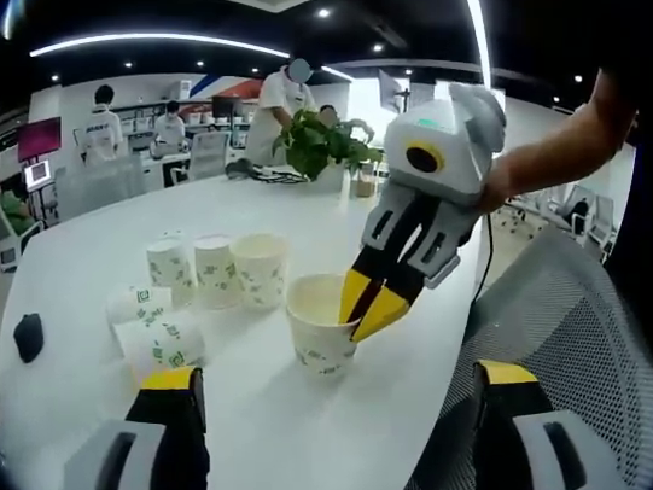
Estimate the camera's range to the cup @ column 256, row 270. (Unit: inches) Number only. 10.9
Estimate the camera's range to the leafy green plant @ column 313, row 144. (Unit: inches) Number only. 30.8
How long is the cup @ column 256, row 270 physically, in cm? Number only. 9.6
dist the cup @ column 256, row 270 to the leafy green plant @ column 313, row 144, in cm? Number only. 62.6
